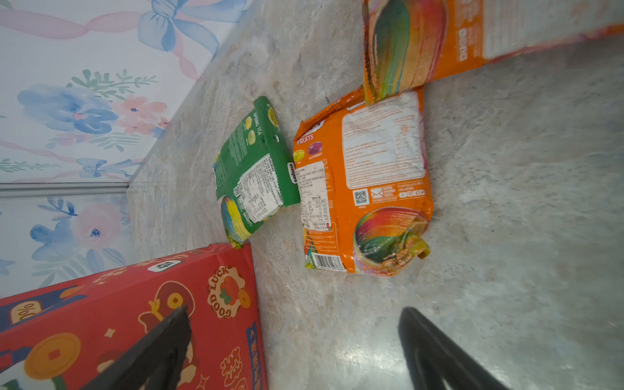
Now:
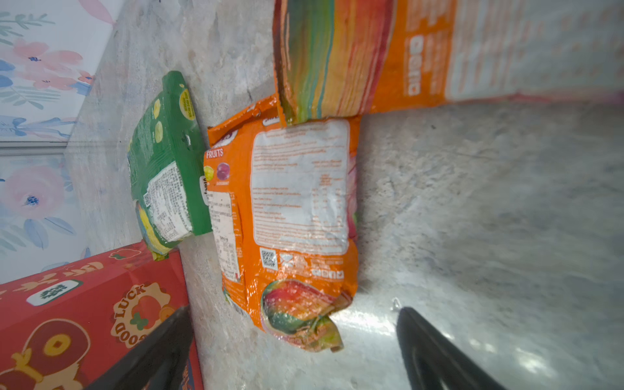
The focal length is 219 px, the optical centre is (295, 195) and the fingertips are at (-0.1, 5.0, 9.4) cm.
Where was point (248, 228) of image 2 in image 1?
[341, 181]
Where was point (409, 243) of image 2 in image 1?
[468, 169]
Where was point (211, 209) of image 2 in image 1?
[303, 180]
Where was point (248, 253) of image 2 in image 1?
[340, 201]
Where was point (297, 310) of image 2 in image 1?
[389, 229]
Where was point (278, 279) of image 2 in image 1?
[369, 212]
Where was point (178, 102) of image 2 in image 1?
[267, 115]
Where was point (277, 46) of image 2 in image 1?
[367, 53]
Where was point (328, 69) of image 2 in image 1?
[405, 58]
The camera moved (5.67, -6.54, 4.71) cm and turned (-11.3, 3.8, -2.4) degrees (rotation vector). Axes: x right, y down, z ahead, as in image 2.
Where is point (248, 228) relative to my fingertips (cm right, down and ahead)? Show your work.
In image 1: (341, 181)
Lens distortion: small
Without the rotation = (341, 181) rotated by (11.3, -3.8, 2.4) degrees = (329, 139)
Shift in y = 139 − 228 = -89 px
Pixels from centre = 139 − 195 = -56 px
Depth = (focal length × move down − pixels from centre × move ahead) ÷ shift = (219 × (-6.54) − (-56) × 4.71) ÷ (-89) = (-1432.26 − (-263.76)) ÷ (-89) = -1168.5 ÷ (-89) = 13.1 cm
Right of the camera = (x − centre x) × depth ÷ focal length = (248 − 295) × 13.1 ÷ 219 = -2.8 cm
Down from the camera = (y − centre y) × depth ÷ focal length = (228 − 195) × 13.1 ÷ 219 = 2.0 cm
Offset = (right, down, depth) − fingertips = (-2.8, 2.0, 13.1) − (-0.1, 5.0, 9.4) = (-2.7, -3.0, 3.7) cm
Between the fingers? no
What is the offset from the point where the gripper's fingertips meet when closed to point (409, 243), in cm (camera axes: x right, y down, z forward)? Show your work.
In image 1: (468, 169)
Lens distortion: small
Without the rotation = (468, 169) rotated by (11.3, -3.8, 2.4) degrees = (454, 133)
Shift in y = 133 − 243 = -110 px
Pixels from centre = 133 − 195 = -62 px
Depth = (focal length × move down − pixels from centre × move ahead) ÷ shift = (219 × (-6.54) − (-62) × 4.71) ÷ (-110) = (-1432.26 − (-292.02)) ÷ (-110) = -1140.24 ÷ (-110) = 10.4 cm
Right of the camera = (x − centre x) × depth ÷ focal length = (409 − 295) × 10.4 ÷ 219 = 5.4 cm
Down from the camera = (y − centre y) × depth ÷ focal length = (243 − 195) × 10.4 ÷ 219 = 2.3 cm
Offset = (right, down, depth) − fingertips = (5.4, 2.3, 10.4) − (-0.1, 5.0, 9.4) = (5.5, -2.7, 1.0) cm
Between the fingers? no
